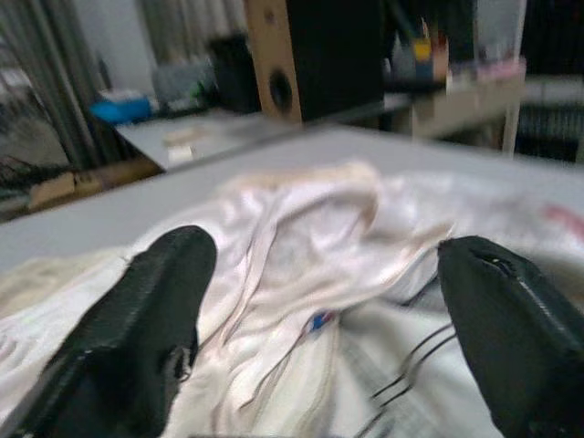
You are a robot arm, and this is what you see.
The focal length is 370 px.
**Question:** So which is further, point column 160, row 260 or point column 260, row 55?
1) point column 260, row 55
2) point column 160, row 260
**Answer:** 1)

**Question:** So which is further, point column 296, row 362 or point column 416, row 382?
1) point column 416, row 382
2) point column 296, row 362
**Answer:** 2)

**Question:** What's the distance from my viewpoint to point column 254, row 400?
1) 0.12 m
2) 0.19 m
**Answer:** 2)

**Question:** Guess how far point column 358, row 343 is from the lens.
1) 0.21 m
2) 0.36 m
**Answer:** 1)

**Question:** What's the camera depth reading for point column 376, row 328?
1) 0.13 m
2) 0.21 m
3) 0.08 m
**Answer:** 2)

